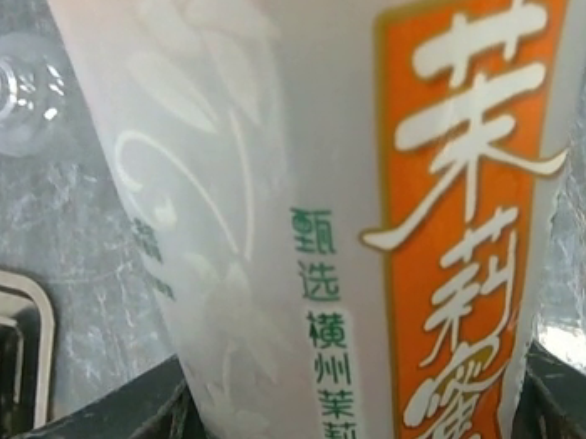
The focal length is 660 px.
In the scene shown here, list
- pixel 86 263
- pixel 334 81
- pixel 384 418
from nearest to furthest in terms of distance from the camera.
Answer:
pixel 334 81 < pixel 384 418 < pixel 86 263

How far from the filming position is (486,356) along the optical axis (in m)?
0.072

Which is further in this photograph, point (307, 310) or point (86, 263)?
point (86, 263)

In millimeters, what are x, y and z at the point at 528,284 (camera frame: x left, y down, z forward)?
(-26, 7, 71)

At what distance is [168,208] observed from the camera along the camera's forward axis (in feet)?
0.204

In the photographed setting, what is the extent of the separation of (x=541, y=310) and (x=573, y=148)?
0.099m

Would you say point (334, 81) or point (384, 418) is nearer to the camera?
point (334, 81)

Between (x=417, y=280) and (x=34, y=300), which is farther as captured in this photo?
(x=34, y=300)

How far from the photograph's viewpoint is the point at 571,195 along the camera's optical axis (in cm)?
37.0

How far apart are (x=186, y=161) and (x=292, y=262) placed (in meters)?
0.013

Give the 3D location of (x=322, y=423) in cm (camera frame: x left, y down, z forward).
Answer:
(-0.3, 2.2, 7.1)

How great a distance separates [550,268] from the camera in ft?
1.233

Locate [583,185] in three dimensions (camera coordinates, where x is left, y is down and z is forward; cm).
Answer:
(-16.9, -2.0, 36.7)

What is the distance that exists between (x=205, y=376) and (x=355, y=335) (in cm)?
2.3

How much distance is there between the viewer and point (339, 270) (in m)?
0.059

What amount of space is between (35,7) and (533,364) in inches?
21.55

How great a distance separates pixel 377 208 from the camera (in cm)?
5.5

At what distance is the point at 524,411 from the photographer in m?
0.087

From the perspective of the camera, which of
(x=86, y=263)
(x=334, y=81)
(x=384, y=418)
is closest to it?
(x=334, y=81)

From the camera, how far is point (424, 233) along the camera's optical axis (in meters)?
0.057

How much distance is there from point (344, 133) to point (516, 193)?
20mm

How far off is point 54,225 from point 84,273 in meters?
0.048

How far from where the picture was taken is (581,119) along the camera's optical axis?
366 millimetres
